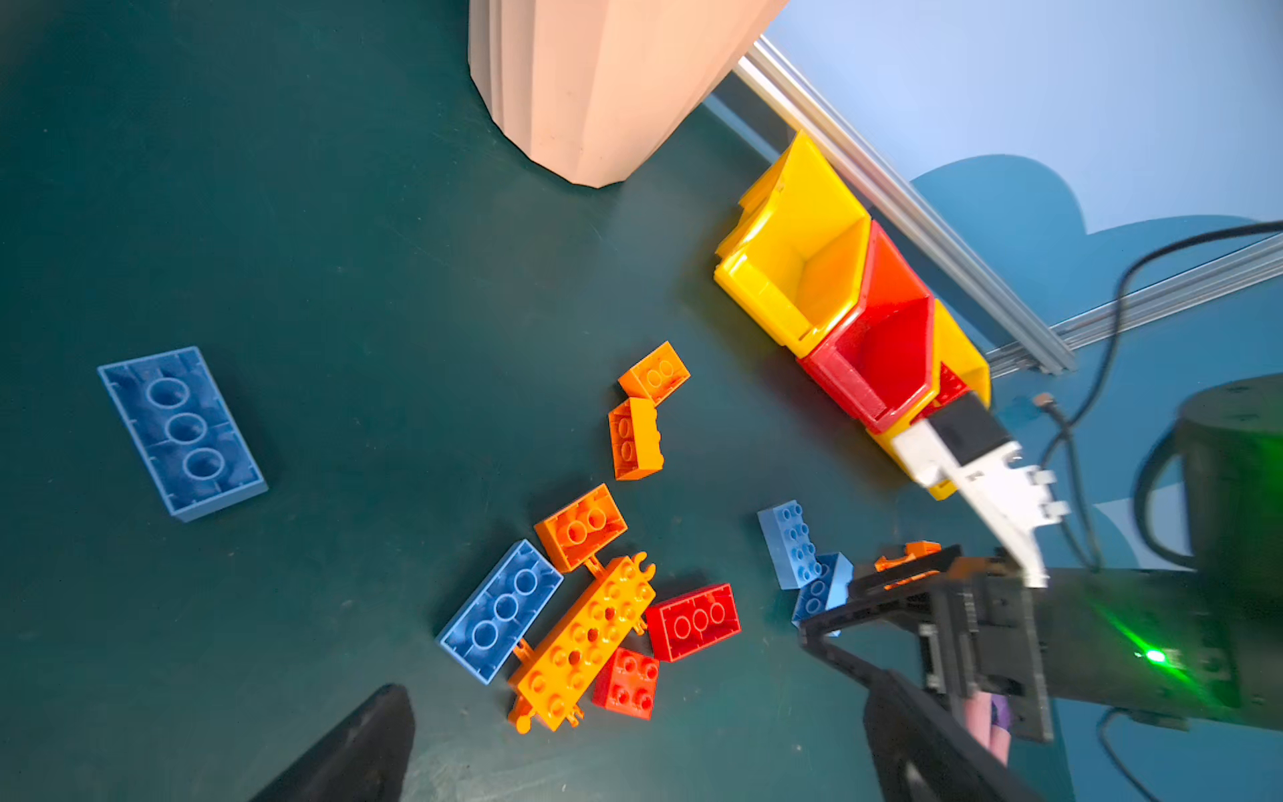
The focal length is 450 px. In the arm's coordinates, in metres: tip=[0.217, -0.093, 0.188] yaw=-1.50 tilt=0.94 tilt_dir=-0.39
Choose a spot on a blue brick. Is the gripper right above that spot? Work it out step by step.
Blue brick: pixel (162, 388)
Where the gripper would land: (451, 653)
Error right in the picture ≈ -0.132 m
Error up in the picture ≈ 0.103 m
Picture right, in the arm's axes = (cos(yaw), sin(yaw)) = (cos(-1.50), sin(-1.50)) = (0.071, -0.997)
Picture up, in the arm's axes = (-sin(yaw), cos(yaw)) = (0.997, 0.071)
Move = error right * picture right + error up * picture up = -0.132 * (0.071, -0.997) + 0.103 * (0.997, 0.071) = (0.093, 0.139) m
New position = tip + move = (0.217, -0.093) + (0.093, 0.139) = (0.310, 0.046) m
Length of the move = sqrt(0.093^2 + 0.139^2) = 0.167 m
Lined up (within 0.02 m)? 0.167 >= 0.02, so no
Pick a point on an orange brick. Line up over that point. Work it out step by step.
Orange brick: pixel (635, 432)
Where the gripper would land: (451, 653)
Error right in the picture ≈ 0.099 m
Error up in the picture ≈ 0.123 m
Picture right, in the arm's axes = (cos(yaw), sin(yaw)) = (cos(-1.50), sin(-1.50)) = (0.071, -0.997)
Picture up, in the arm's axes = (-sin(yaw), cos(yaw)) = (0.997, 0.071)
Move = error right * picture right + error up * picture up = 0.099 * (0.071, -0.997) + 0.123 * (0.997, 0.071) = (0.130, -0.090) m
New position = tip + move = (0.217, -0.093) + (0.130, -0.090) = (0.347, -0.183) m
Length of the move = sqrt(0.130^2 + (-0.090)^2) = 0.158 m
Lined up to begin with (within 0.02 m)? 0.158 >= 0.02, so no
